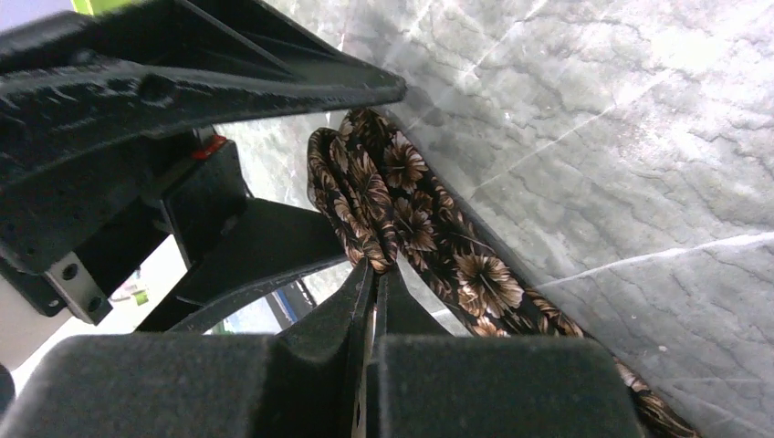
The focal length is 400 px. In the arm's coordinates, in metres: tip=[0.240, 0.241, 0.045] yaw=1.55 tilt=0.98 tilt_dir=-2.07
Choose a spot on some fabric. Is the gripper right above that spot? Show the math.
Fabric: at (380, 195)
Where the gripper would land: (425, 247)
Offset right in the picture ≈ -0.009 m
Offset up in the picture ≈ 0.025 m
Picture right, in the arm's axes = (cos(yaw), sin(yaw)) = (cos(1.55), sin(1.55)) = (0.021, 1.000)
Picture up, in the arm's axes = (-sin(yaw), cos(yaw)) = (-1.000, 0.021)
Move = offset right × picture right + offset up × picture up = -0.009 × (0.021, 1.000) + 0.025 × (-1.000, 0.021) = (-0.025, -0.008) m
Goal = tip + move = (0.240, 0.241) + (-0.025, -0.008) = (0.215, 0.233) m
Distance to move = √((-0.025)² + (-0.008)²) = 0.026 m
Lined up (within 0.02 m)? 0.026 ≥ 0.02, so no
